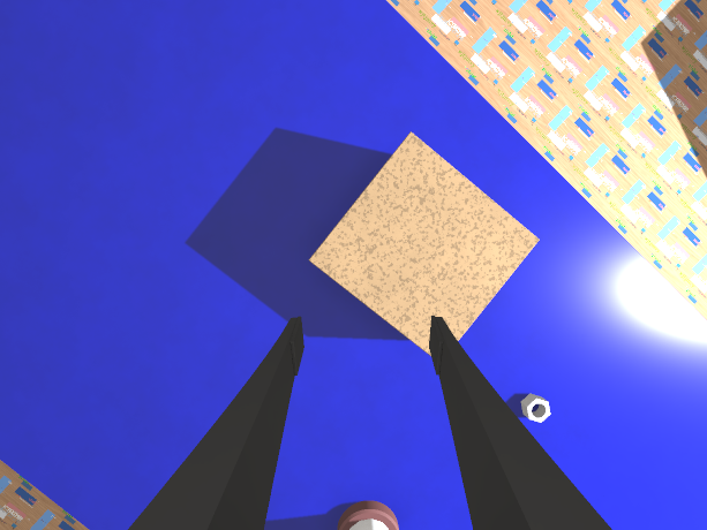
Measure the nut @ (540, 411) to the box @ (423, 244), straight line. In m, please.

about 0.322m

Where along the depth axis is the nut @ (540, 411), counting from the camera? In m, please.

about 0.503m

What's the range from the camera to the box @ (423, 244)? In m, please.

about 0.393m

